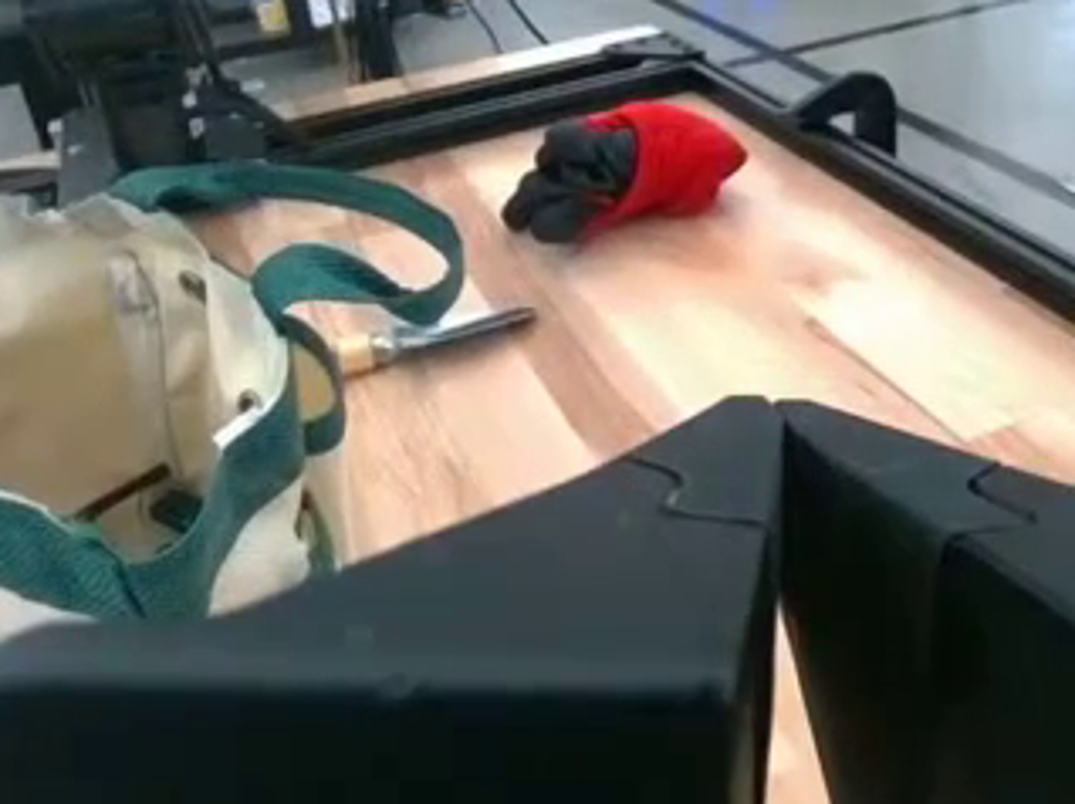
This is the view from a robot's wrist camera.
the red-and-black glove @ (637, 163) longest visible dimension (mm): 128
distance from camera to the bag @ (49, 410) (mm): 362
the red-and-black glove @ (637, 163) measured width (mm): 61
3D distance between the red-and-black glove @ (637, 163) and the bag @ (49, 410) (mm): 325
the red-and-black glove @ (637, 163) depth (from camera) (mm): 607
